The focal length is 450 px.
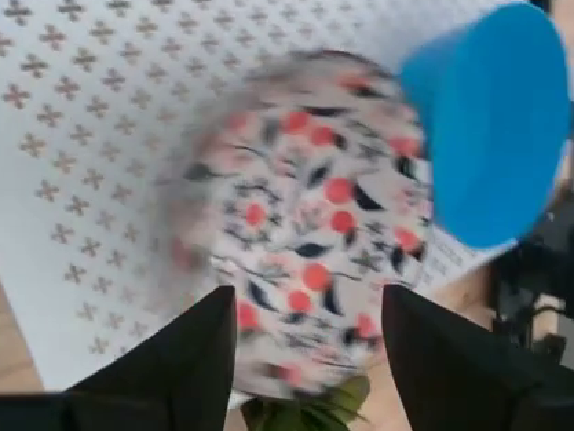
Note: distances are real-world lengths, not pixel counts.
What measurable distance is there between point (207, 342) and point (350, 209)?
6.5cm

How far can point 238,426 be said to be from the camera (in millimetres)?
397

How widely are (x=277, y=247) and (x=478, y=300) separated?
545 mm

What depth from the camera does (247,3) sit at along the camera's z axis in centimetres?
18.1

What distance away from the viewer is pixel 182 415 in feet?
0.200

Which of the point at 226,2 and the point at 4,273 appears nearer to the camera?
the point at 4,273

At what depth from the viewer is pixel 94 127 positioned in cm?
15.6

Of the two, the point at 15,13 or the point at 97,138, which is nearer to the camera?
the point at 15,13

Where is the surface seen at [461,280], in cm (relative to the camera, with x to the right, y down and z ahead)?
(21.8, 8.1, 56.1)

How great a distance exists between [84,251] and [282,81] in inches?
3.80

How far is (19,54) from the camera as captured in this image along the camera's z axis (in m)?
0.140

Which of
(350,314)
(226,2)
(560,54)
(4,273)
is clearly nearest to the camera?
(350,314)

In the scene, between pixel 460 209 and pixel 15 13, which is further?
pixel 460 209

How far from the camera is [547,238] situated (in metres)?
0.602

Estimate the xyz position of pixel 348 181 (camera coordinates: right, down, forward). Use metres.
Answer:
(0.017, -0.010, 0.126)

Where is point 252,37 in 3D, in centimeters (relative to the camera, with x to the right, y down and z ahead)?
(-1.4, -7.3, 18.5)

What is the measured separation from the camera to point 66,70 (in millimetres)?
148

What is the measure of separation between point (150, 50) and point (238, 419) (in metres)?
0.338

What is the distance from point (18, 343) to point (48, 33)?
21.8cm

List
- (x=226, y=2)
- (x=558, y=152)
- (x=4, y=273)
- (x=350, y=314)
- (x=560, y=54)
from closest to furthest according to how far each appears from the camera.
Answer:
(x=350, y=314) < (x=4, y=273) < (x=226, y=2) < (x=560, y=54) < (x=558, y=152)

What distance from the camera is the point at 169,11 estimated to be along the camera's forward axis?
0.164m

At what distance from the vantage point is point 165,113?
17.0 cm

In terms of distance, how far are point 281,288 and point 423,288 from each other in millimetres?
185
